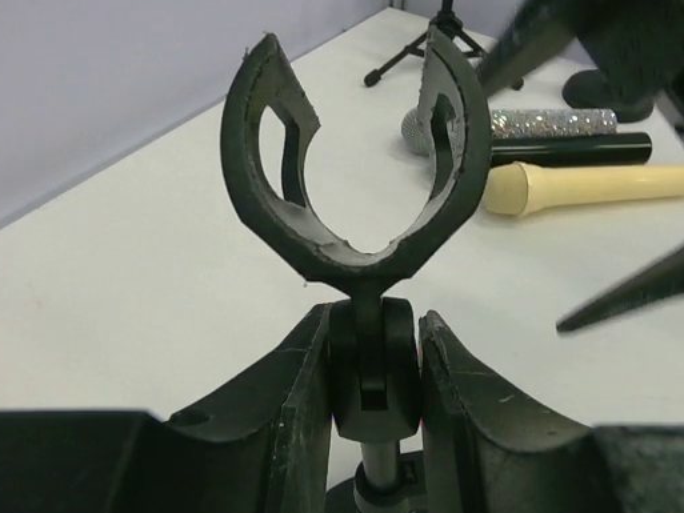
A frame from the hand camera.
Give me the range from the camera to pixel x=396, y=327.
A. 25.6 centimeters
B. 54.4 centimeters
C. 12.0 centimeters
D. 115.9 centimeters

C.

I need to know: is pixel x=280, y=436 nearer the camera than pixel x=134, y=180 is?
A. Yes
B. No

A.

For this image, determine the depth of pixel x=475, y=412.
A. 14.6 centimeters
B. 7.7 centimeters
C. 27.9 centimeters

B.

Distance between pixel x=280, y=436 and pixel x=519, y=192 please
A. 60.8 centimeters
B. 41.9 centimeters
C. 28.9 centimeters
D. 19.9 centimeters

B.

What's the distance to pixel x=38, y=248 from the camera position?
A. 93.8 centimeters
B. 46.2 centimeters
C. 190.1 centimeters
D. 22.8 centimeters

B.

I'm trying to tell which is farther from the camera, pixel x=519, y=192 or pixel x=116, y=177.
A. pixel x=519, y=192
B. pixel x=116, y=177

B.

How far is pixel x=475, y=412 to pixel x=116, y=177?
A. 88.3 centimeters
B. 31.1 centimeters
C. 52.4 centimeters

C.

